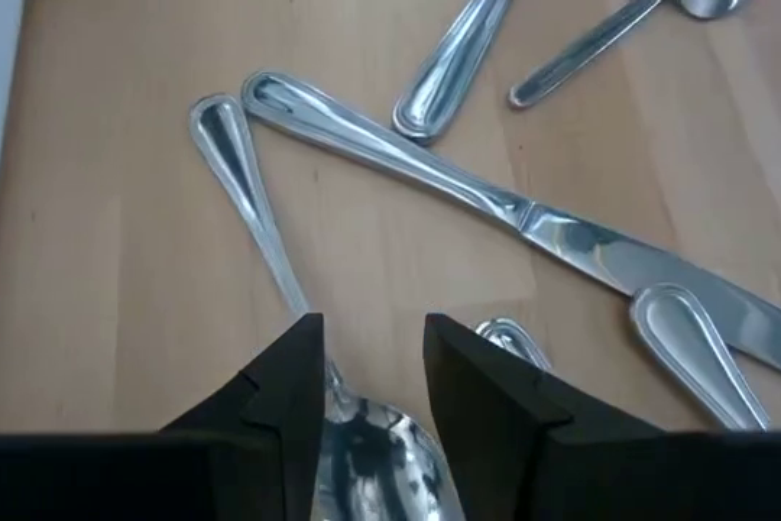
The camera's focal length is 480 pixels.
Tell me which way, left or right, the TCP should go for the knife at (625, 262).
right
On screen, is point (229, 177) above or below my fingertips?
above
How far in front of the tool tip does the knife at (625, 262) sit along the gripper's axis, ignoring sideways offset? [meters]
about 0.046 meters
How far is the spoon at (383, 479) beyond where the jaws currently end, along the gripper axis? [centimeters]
about 0.9 centimeters
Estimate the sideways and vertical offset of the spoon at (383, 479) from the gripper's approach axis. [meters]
0.006 meters to the right / 0.050 meters down
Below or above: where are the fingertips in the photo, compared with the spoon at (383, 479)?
above
